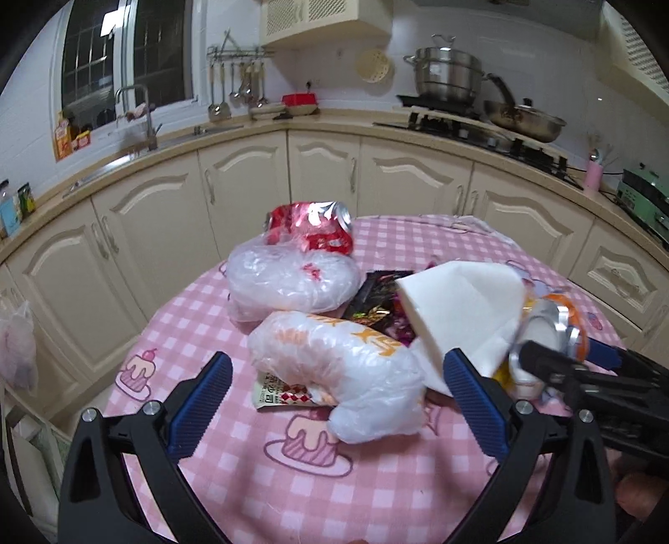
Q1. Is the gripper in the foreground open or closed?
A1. It is open.

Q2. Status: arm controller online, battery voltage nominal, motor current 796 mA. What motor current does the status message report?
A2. The reported motor current is 796 mA.

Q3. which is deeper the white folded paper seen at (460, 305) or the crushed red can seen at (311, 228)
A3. crushed red can

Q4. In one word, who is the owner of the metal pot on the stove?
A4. Unknown

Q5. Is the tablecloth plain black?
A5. No, the tablecloth has a pink and white checked pattern.

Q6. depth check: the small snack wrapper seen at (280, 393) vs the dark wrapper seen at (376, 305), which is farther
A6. dark wrapper

